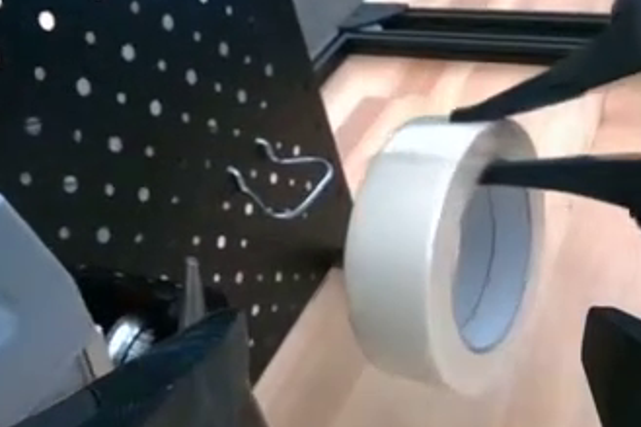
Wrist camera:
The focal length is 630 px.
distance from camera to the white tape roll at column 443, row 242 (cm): 22.0
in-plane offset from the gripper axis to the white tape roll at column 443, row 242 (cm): right: 1.6 and down: 2.3
